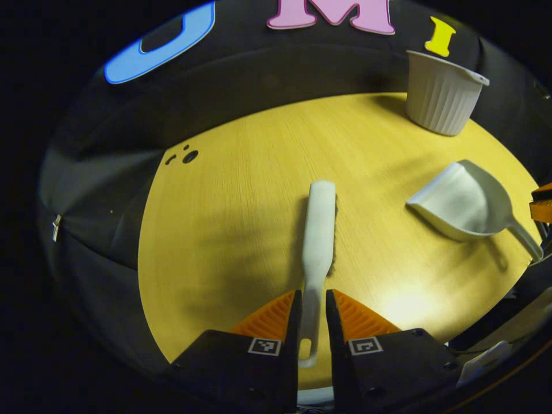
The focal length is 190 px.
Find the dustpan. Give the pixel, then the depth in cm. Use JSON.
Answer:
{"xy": [458, 202], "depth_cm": 17.5}

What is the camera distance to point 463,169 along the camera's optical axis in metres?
0.192

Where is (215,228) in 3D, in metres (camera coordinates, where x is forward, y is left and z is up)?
(0.275, 0.095, -0.037)

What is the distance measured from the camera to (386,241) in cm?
19.7

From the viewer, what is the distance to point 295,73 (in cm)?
31.0

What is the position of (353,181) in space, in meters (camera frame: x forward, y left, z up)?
(0.254, -0.114, 0.043)

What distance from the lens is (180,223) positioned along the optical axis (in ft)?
0.973

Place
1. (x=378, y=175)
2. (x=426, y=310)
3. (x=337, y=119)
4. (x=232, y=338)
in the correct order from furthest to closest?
1. (x=337, y=119)
2. (x=378, y=175)
3. (x=426, y=310)
4. (x=232, y=338)

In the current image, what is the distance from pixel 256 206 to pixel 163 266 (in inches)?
8.14

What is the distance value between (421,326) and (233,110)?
589mm

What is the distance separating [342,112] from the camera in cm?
35.4

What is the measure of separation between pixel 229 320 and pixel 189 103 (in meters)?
0.480

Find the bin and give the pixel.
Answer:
(440, 92)

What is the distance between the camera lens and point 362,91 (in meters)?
0.384

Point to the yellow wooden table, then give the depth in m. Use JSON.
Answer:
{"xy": [227, 242], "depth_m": 0.256}

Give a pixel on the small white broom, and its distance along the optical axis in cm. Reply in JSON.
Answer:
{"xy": [318, 230], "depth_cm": 17.4}

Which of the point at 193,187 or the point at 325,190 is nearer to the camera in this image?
the point at 325,190

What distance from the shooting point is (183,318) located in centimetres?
20.8

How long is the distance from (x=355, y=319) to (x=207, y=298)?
21.0cm

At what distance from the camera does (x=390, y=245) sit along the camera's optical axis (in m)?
0.193

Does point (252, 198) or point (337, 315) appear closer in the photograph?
point (337, 315)
